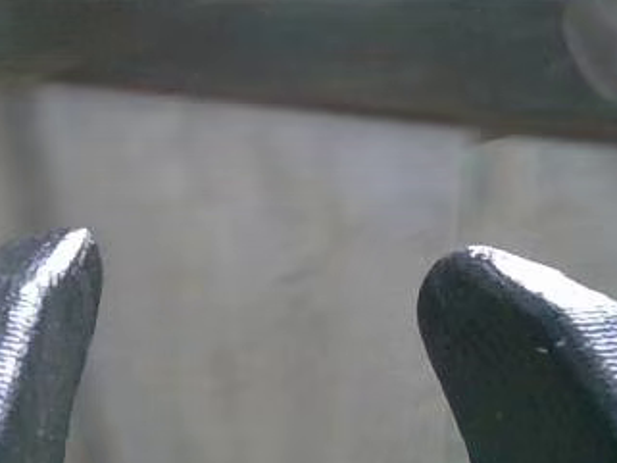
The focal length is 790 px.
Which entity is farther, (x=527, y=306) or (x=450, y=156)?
(x=450, y=156)

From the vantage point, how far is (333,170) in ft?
1.910

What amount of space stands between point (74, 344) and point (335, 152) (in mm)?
493

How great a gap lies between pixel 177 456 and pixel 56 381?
835 mm

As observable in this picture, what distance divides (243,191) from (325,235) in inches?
3.04

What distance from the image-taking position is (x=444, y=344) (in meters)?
0.103

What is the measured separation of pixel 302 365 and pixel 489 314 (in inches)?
24.65

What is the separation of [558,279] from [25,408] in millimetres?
57

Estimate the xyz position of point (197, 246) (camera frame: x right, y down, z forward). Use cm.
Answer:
(-10.0, 1.4, 70.0)

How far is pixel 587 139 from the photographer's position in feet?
1.585

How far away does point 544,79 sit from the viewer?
0.468 m

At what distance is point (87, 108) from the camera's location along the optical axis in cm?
68.8

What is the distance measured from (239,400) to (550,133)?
1.384ft

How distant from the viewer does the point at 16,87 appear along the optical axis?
697 mm

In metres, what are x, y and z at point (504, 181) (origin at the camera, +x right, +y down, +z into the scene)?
(0.124, -0.032, 0.524)

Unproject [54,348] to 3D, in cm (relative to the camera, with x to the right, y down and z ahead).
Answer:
(-2.6, 1.2, 7.8)

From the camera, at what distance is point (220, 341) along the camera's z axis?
74.9cm

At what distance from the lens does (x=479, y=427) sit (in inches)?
3.66

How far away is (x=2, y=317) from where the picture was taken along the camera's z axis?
7.0cm
